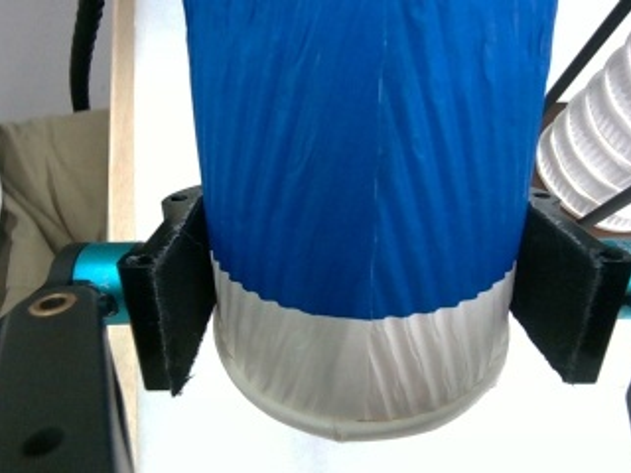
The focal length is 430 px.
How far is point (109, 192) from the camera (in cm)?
22.3
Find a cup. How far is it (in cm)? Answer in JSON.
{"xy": [367, 198], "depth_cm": 6.5}
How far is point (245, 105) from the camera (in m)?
0.066
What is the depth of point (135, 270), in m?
0.074
